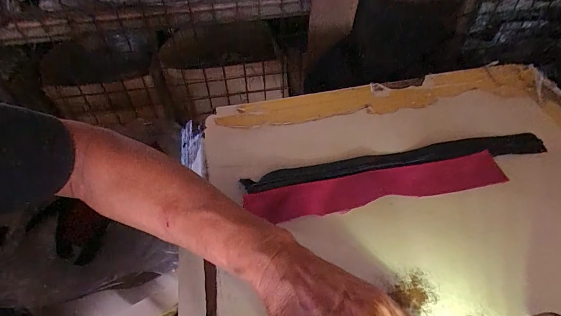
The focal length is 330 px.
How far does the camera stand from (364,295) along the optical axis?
221mm

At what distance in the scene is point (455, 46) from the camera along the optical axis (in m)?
1.09

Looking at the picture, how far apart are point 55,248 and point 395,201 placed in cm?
72.7

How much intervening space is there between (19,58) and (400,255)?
1005mm

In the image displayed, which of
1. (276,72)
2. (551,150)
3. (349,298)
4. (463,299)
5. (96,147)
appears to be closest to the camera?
(349,298)

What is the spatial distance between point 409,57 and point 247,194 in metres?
0.97

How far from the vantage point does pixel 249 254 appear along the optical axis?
0.25 metres

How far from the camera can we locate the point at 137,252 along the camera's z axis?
68.7cm

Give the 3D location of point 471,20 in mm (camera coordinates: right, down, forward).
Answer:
(594, -426, 1013)

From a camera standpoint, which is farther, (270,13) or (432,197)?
(270,13)

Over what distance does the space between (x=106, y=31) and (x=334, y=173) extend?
0.78 meters

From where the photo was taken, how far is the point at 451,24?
101.2cm

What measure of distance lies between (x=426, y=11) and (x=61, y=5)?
98.0 centimetres

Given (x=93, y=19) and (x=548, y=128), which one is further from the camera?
(x=93, y=19)

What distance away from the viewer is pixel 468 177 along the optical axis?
1.125 feet

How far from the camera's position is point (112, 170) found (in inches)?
11.47

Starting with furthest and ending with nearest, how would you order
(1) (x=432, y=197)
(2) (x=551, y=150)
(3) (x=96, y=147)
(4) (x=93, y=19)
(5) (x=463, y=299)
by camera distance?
(4) (x=93, y=19) → (2) (x=551, y=150) → (1) (x=432, y=197) → (3) (x=96, y=147) → (5) (x=463, y=299)

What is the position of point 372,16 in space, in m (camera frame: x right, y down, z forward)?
(0.263, -0.403, 0.931)

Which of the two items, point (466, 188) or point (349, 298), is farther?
point (466, 188)

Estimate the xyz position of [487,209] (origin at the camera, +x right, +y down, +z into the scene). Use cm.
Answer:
(20.5, 5.0, 32.2)

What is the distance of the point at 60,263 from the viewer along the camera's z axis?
0.68 m

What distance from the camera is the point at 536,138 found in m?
0.38

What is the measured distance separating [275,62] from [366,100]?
578 millimetres
